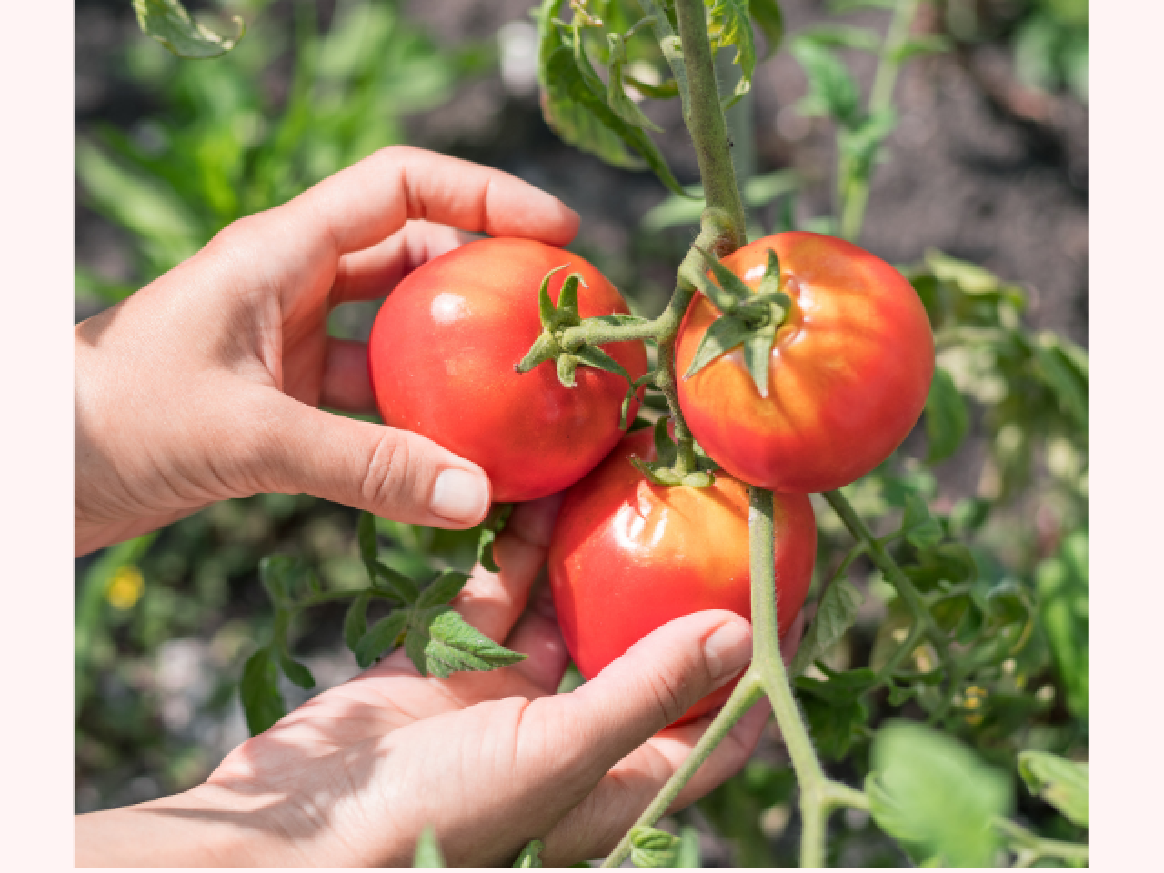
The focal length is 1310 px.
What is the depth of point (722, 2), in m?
0.31
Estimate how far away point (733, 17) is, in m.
0.31
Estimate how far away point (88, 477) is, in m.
0.37
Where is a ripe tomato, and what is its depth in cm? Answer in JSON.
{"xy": [664, 557], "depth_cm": 35.0}
